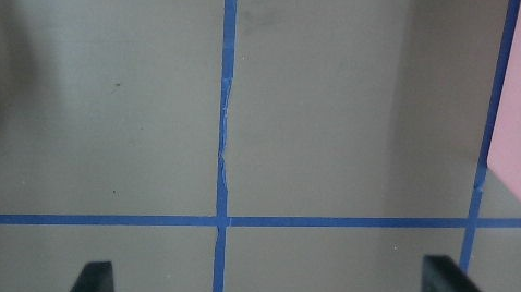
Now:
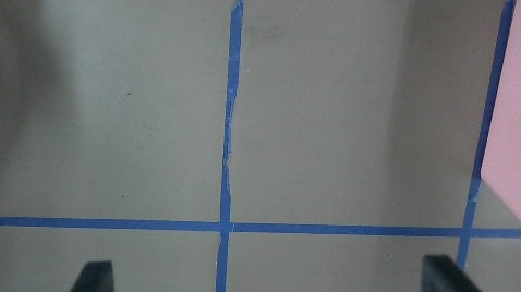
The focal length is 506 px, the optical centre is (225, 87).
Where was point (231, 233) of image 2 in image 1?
[228, 228]
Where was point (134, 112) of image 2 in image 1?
[124, 104]
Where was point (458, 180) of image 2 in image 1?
[463, 169]
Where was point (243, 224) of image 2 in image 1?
[241, 219]
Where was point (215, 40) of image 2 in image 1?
[208, 27]
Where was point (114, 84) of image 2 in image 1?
[103, 75]
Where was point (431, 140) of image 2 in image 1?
[435, 128]
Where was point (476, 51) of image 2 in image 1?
[483, 35]
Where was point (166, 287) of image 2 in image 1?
[161, 284]
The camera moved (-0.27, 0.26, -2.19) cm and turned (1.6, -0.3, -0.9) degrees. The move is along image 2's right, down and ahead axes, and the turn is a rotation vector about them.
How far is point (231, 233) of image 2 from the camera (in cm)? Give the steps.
Match in image 1: (228, 228)
Lens distortion: small
Without the rotation = (228, 228) rotated by (-1.6, 0.3, 0.9) degrees = (228, 243)
Parallax in y = 243 − 233 = 10 px
Pixels from centre = 243 − 87 = 156 px
Depth = (focal length × move down − pixels from centre × move ahead) / parallax = (506 × 0.26 − 156 × (-2.19)) / 10 = (131.56 − (-341.64)) / 10 = 473.2 / 10 = 47.3 cm
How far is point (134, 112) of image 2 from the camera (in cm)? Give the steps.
Match in image 1: (124, 104)
Lens distortion: small
Without the rotation = (124, 104) rotated by (-1.6, 0.3, 0.9) degrees = (126, 117)
Parallax in x = 126 − 134 = -8 px, too small to triangulate
Depth by eye ≈ 45.0 cm
